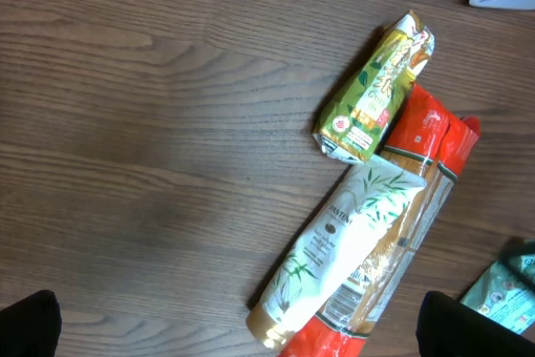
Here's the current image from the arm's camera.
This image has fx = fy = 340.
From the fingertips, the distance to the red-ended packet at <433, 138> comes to 0.291 m.
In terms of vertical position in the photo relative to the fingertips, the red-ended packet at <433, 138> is further up.
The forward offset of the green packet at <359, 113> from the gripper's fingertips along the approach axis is 0.230 m.
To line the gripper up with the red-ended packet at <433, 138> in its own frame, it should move 0.182 m right and 0.021 m down.
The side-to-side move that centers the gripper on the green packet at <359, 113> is 0.112 m right.
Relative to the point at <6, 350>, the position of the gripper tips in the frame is higher.
